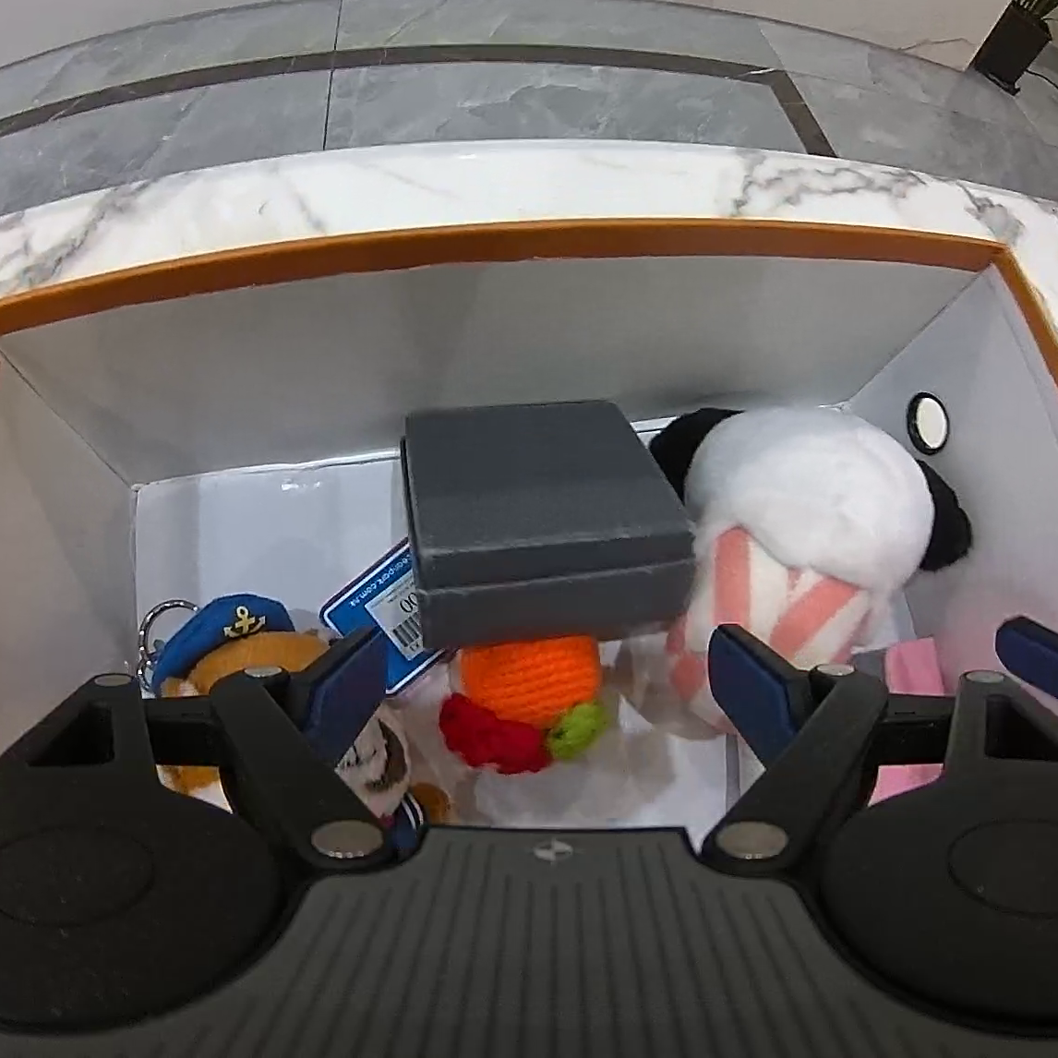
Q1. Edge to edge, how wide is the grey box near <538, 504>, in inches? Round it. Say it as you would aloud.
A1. Three inches.

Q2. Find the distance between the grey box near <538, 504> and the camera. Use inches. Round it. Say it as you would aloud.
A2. Seven inches.

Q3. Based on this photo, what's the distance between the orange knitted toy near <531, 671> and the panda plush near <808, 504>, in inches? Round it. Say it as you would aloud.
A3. Three inches.

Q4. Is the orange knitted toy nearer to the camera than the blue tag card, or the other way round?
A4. The orange knitted toy.

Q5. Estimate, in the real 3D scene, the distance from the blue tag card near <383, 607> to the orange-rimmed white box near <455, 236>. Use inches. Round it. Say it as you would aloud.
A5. Five inches.

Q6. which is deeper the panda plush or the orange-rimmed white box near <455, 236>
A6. The panda plush.

